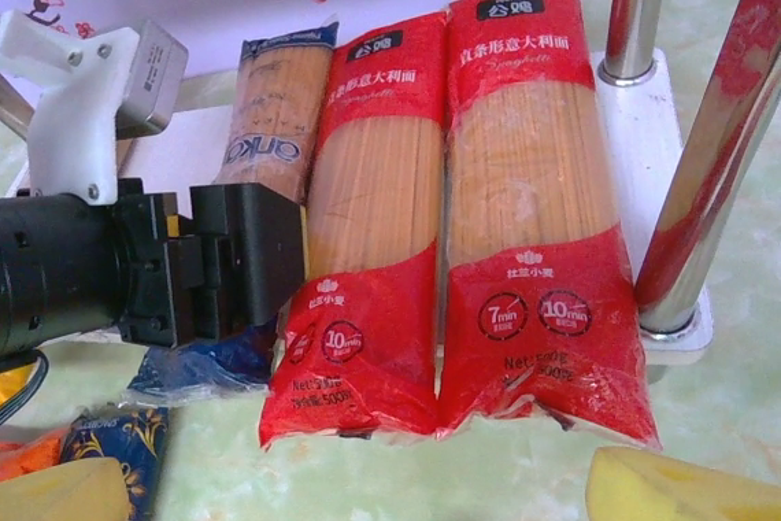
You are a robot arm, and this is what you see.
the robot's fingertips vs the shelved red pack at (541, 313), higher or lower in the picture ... Lower.
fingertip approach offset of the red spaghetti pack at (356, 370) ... 11.8 cm.
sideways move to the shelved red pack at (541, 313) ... Right by 7.6 cm.
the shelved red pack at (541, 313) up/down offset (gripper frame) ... Down by 3.2 cm.
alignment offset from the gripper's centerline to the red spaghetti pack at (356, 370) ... Right by 0.3 cm; down by 6.1 cm.
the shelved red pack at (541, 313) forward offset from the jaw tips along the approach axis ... 11.6 cm.
